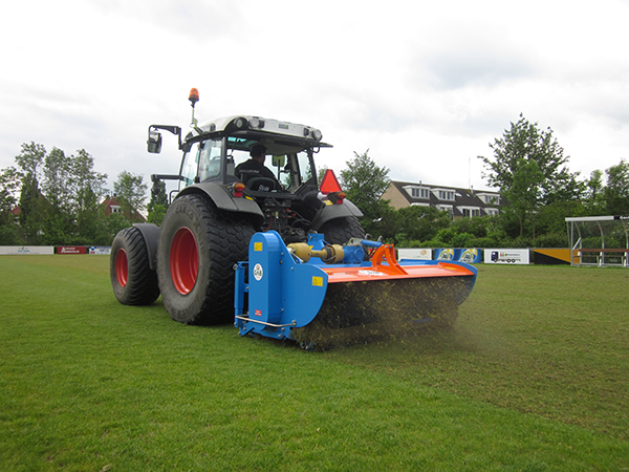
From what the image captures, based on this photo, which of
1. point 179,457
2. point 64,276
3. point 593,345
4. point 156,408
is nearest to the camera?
point 179,457

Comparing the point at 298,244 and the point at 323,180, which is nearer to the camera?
the point at 298,244

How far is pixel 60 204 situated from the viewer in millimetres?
52000

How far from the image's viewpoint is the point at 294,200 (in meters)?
5.90

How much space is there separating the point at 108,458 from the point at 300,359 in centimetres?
184

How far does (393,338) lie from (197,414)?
2305 mm

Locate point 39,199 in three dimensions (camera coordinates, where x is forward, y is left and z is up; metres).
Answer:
(50.44, 31.66, 4.16)

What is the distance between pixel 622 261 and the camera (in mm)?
17797

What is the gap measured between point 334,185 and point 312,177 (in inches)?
23.8

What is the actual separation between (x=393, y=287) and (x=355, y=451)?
220 centimetres

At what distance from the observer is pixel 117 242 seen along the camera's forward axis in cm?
705

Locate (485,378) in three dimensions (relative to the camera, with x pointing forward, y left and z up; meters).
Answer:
(3.13, -1.22, -1.01)

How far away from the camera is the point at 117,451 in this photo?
2.06 m

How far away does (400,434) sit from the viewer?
7.28 ft

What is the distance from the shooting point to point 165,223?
18.5 ft

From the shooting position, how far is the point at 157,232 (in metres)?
6.61

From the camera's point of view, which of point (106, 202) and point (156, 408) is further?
point (106, 202)

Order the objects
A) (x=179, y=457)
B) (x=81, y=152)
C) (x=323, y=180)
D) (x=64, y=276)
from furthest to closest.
1. (x=81, y=152)
2. (x=64, y=276)
3. (x=323, y=180)
4. (x=179, y=457)

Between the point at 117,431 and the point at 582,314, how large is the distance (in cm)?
596

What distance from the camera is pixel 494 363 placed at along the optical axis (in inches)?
138

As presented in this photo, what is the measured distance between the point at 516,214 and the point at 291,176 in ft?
82.7

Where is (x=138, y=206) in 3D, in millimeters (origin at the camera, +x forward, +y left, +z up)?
(63750, 25535, 4345)

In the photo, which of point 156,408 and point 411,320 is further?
point 411,320
